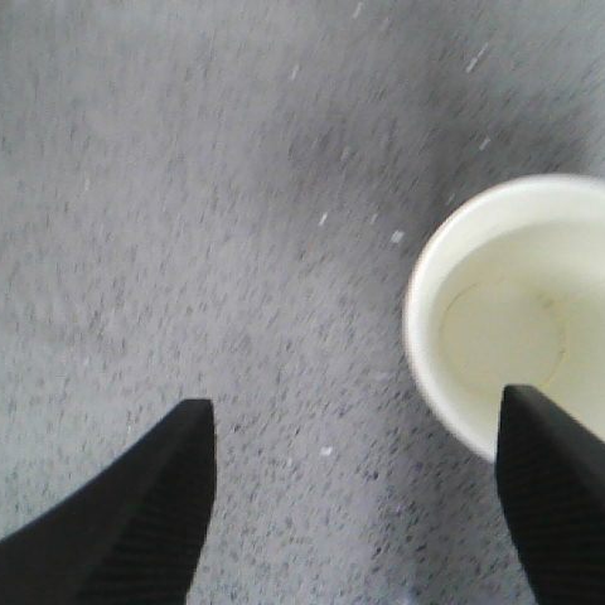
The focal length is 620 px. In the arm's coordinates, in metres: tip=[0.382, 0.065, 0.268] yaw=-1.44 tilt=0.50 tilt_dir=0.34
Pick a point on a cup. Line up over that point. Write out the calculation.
Cup: pixel (562, 284)
Spot straight below the gripper: (388, 375)
Offset right in the image ≈ 0.078 m
Offset up in the image ≈ 0.043 m
Image right, in the arm's axes = (cos(yaw), sin(yaw)) = (cos(-1.44), sin(-1.44)) = (0.130, -0.991)
Image up, in the arm's axes = (-sin(yaw), cos(yaw)) = (0.991, 0.130)
Move = offset right · image right + offset up · image up = 0.078 · (0.130, -0.991) + 0.043 · (0.991, 0.130) = (0.053, -0.072) m
Target = tip + move = (0.382, 0.065) + (0.053, -0.072) = (0.435, -0.007) m
Distance to move = √(0.053² + (-0.072)²) = 0.089 m
Already lined up (within 0.02 m)? 0.089 ≥ 0.02, so no
